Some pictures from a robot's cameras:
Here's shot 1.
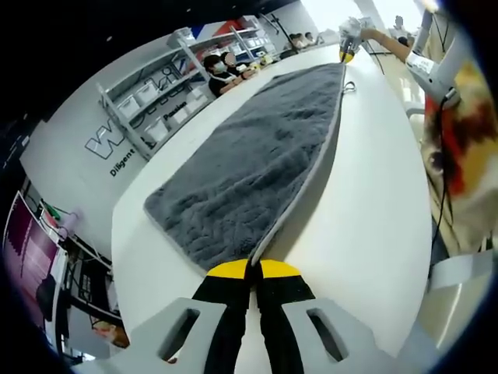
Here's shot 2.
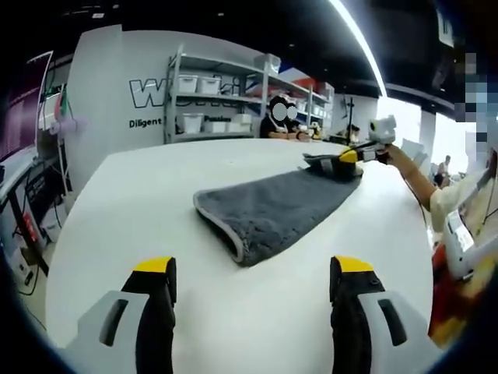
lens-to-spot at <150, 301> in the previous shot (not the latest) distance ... 14.1 cm.
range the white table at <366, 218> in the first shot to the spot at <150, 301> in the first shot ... 24.8 cm.
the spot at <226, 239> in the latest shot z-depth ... 19.7 cm.
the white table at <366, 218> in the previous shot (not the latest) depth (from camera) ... 9.9 cm.
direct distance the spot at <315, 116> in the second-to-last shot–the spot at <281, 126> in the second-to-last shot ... 5.8 cm.
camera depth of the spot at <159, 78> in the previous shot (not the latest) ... 212.0 cm.
